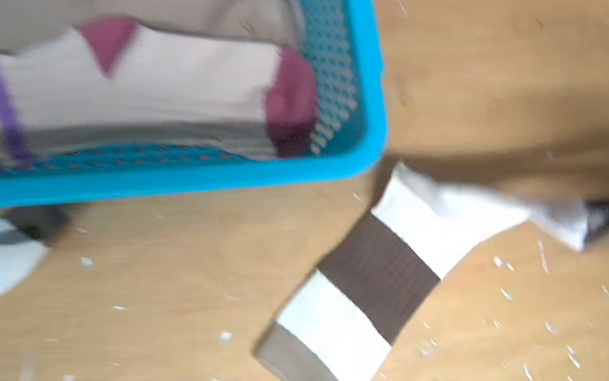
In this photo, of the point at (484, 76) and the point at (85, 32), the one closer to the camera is the point at (85, 32).
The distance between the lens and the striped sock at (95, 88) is 34 cm.
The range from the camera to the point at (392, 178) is 38 cm.
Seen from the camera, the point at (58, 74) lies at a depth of 34 cm.
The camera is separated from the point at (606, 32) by 46 cm.
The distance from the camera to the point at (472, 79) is 42 cm.
